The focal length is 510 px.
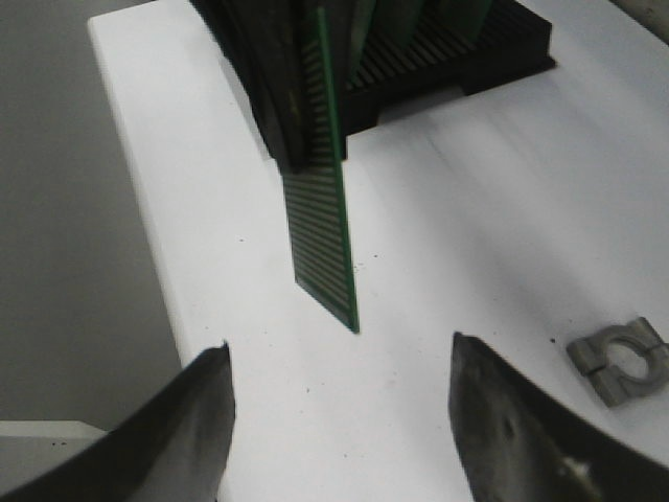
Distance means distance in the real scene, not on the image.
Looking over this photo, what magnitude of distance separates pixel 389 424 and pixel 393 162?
0.200m

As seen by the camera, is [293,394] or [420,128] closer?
[293,394]

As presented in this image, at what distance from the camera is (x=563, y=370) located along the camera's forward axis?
1.007ft

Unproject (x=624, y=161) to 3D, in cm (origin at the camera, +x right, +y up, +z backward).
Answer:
(22.4, 5.9, -39.6)

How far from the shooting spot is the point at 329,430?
0.291 meters

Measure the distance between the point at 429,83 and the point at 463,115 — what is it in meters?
0.040

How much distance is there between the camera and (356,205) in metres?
0.382

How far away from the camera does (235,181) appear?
39.6 centimetres

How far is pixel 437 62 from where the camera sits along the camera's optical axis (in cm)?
41.6

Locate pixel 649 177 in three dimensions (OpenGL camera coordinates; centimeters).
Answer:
(23.7, 4.6, -38.7)

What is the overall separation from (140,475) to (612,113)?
45.9 cm

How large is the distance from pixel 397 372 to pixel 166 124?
0.915 ft

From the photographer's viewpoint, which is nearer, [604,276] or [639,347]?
[639,347]

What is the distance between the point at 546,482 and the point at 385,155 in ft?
1.165

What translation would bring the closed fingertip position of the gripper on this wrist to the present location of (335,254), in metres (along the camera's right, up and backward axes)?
(-0.002, 0.027, -0.036)

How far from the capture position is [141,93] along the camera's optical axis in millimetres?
456

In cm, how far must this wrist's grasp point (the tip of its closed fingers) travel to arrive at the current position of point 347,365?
20.1

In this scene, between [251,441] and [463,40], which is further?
[463,40]

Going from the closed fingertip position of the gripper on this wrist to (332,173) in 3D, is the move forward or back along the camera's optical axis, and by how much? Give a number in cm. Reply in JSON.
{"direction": "forward", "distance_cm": 2.2}

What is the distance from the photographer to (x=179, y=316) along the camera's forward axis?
33.2cm

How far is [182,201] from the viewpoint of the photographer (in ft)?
1.265

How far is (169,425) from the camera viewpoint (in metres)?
0.081

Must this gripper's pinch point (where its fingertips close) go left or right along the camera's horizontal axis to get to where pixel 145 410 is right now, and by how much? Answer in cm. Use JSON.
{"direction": "left", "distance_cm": 3.4}

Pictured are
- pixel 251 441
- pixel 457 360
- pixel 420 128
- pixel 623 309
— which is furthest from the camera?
pixel 420 128

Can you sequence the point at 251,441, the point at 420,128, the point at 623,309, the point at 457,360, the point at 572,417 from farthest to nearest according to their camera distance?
the point at 420,128 > the point at 623,309 > the point at 251,441 > the point at 457,360 > the point at 572,417

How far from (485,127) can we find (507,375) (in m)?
0.362

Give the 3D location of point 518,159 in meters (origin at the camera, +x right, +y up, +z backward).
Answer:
(0.146, 0.062, -0.402)
